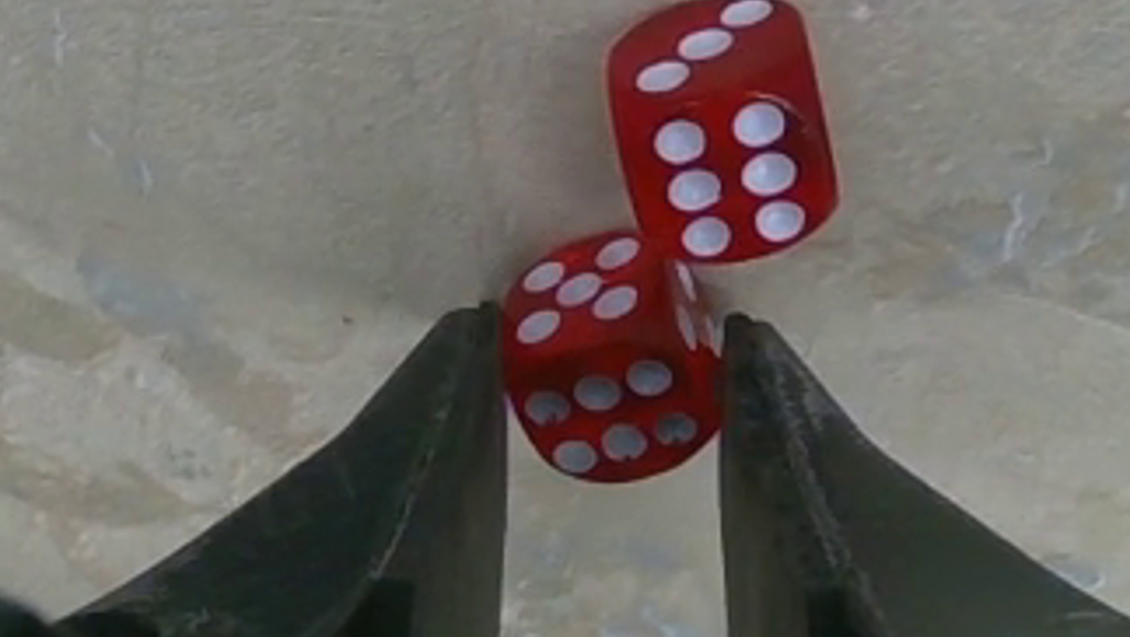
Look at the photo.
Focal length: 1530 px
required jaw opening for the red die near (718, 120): 17 millimetres
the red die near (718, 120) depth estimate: 123 millimetres
